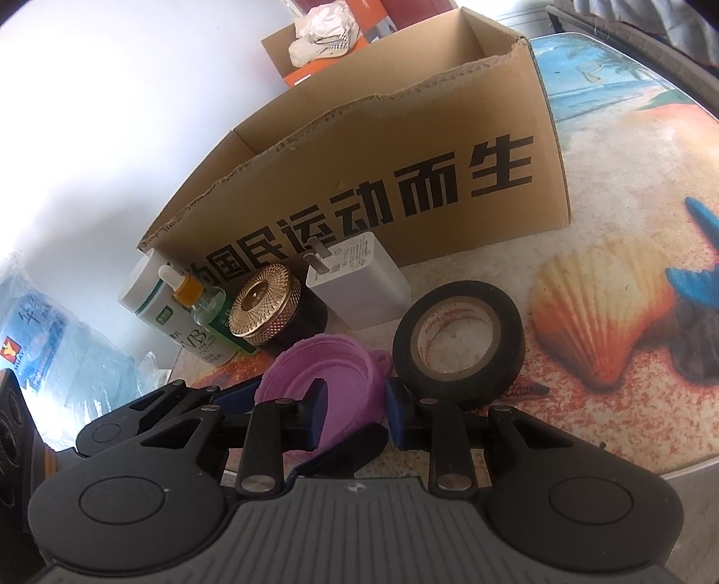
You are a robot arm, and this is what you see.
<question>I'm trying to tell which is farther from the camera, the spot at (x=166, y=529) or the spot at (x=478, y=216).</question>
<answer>spot at (x=478, y=216)</answer>
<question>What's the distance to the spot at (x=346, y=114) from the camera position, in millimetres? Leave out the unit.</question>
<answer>130</answer>
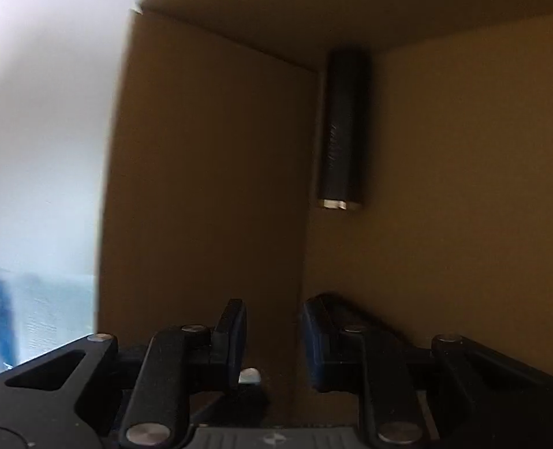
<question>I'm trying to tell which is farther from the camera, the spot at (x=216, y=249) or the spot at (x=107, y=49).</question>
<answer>spot at (x=107, y=49)</answer>
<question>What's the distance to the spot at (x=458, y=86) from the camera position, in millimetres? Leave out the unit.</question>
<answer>162</answer>
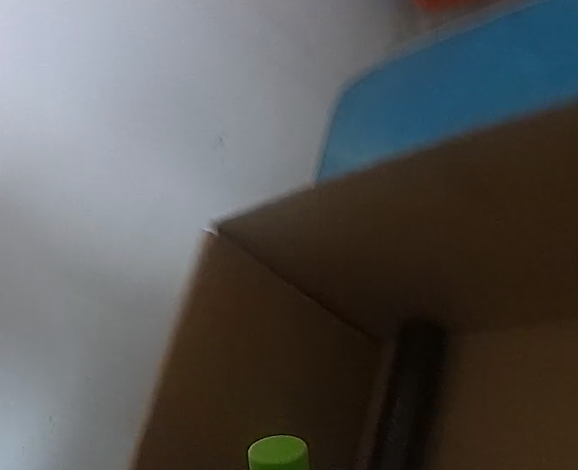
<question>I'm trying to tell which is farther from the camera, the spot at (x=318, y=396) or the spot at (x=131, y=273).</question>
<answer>spot at (x=131, y=273)</answer>
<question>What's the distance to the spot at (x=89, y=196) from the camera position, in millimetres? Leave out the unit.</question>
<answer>836</answer>
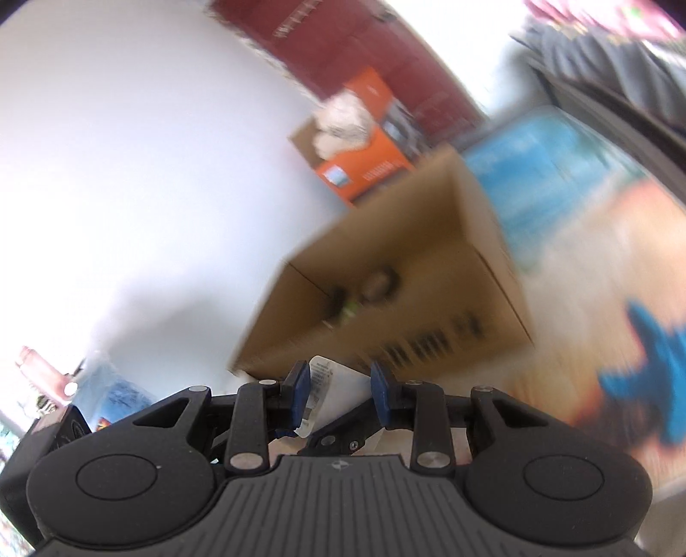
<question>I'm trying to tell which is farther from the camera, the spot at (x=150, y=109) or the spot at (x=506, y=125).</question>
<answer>spot at (x=506, y=125)</answer>
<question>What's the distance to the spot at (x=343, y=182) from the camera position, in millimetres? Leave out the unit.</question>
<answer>1443</answer>
